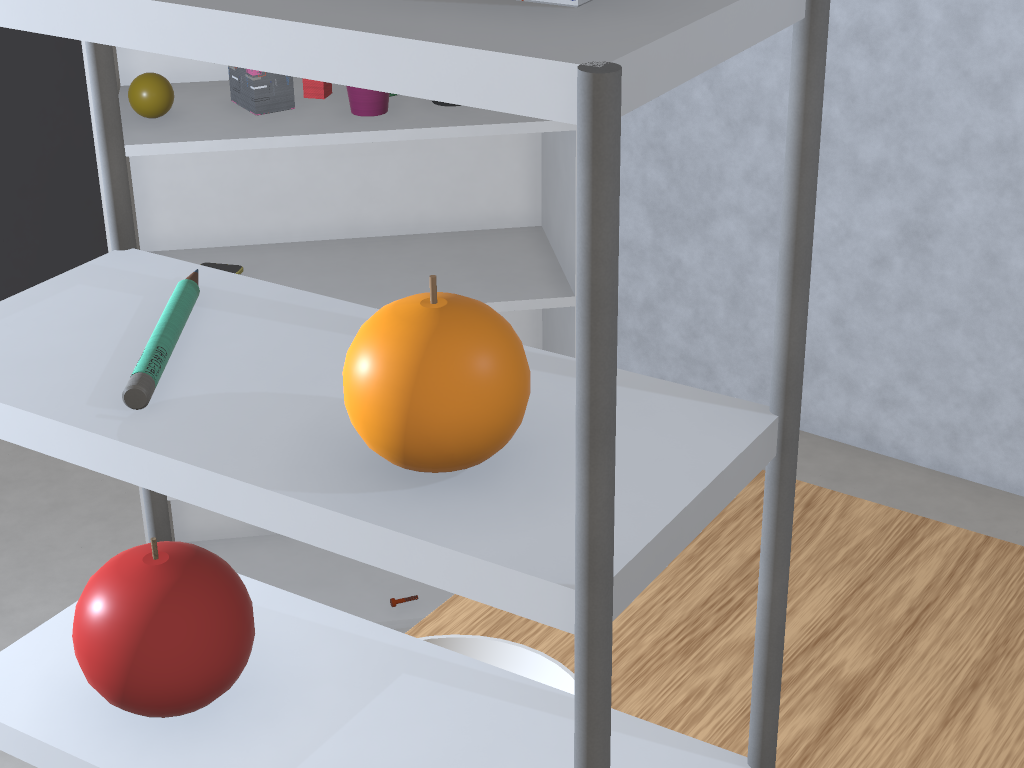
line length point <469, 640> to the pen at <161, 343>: 0.417 m
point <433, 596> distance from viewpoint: 2.807 m
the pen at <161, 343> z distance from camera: 0.684 m
